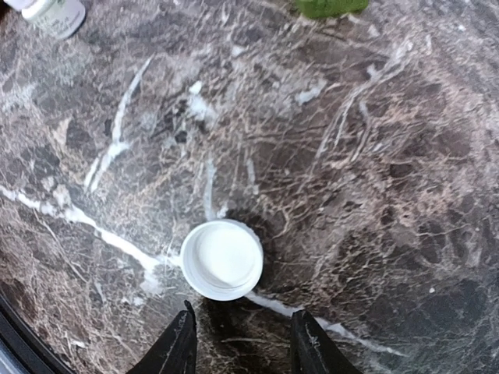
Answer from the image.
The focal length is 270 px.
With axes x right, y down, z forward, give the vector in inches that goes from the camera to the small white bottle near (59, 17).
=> (-4.1, -3.8, 4.2)
